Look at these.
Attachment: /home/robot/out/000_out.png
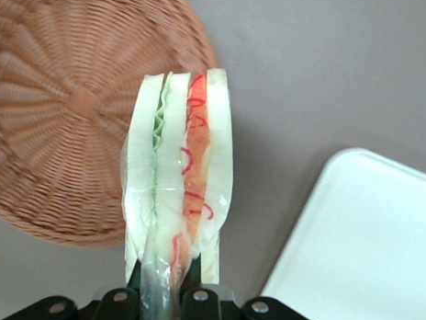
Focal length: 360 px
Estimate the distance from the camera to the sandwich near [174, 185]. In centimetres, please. 15.0 centimeters.
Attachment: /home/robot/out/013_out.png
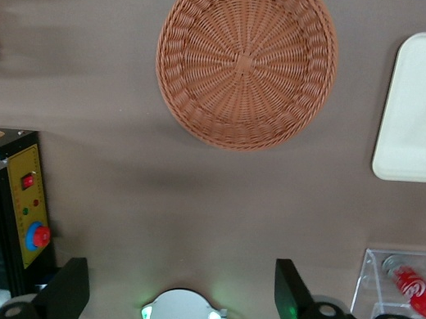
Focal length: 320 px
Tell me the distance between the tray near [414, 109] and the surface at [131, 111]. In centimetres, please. 52.5 centimeters.
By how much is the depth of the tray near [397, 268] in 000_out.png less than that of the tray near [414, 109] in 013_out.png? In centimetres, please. 17.3 centimeters.
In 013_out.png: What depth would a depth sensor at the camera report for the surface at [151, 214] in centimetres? 67.8 centimeters.
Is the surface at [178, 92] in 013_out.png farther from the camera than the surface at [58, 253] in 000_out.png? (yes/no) Yes.
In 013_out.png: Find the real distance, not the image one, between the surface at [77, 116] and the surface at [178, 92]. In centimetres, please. 21.2 centimeters.
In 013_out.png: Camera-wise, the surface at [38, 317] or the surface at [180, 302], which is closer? The surface at [38, 317].
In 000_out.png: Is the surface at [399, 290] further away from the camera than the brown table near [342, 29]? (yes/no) Yes.
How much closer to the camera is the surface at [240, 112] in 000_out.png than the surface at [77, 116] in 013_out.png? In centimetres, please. 23.1 centimeters.
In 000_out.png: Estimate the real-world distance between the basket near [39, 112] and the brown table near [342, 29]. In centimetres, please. 32.9 centimeters.
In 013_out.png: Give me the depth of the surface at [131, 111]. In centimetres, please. 60.7 centimeters.
